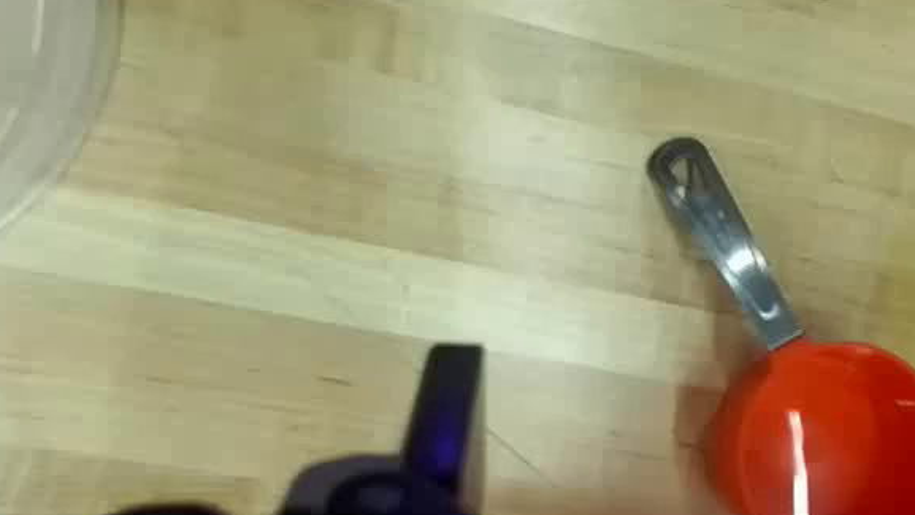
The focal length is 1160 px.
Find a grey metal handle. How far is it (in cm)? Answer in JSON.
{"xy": [685, 175], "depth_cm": 38.7}
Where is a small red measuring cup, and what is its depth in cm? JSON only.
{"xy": [833, 444], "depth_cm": 40.8}
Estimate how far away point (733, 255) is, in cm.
38.0
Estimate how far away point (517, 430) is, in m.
0.39
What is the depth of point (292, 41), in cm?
35.1
